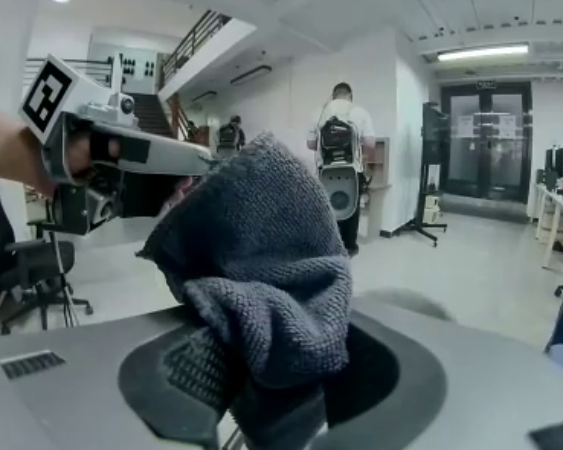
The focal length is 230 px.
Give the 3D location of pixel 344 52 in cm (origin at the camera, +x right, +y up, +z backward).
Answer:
(96.2, 257.3, -279.6)

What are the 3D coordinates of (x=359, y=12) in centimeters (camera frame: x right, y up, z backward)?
(98.6, 259.1, -202.5)

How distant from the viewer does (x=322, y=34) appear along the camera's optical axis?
2587 millimetres

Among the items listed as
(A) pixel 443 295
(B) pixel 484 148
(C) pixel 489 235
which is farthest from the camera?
(B) pixel 484 148

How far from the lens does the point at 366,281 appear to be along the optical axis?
6.884ft

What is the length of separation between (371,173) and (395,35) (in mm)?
1953

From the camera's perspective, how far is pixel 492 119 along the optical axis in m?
3.394

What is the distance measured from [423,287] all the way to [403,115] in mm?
2231

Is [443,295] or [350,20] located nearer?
[443,295]

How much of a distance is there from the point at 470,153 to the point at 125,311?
612.6 centimetres

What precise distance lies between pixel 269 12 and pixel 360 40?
144.4 cm

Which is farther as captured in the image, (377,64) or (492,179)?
(492,179)

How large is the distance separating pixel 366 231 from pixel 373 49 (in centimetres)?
253.1

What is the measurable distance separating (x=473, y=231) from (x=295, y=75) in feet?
13.553

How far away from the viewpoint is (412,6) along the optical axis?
1.740 m

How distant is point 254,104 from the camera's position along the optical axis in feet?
15.173

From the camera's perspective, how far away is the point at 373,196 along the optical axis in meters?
2.813

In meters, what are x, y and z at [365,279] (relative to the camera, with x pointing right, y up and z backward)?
(0.779, -0.533, -2.125)

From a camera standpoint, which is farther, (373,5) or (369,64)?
(369,64)

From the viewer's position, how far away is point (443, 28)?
205.3cm

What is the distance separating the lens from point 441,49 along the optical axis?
2354 millimetres

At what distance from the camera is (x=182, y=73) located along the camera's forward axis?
4.271 metres

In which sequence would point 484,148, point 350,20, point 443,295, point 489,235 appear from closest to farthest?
point 443,295 < point 350,20 < point 489,235 < point 484,148
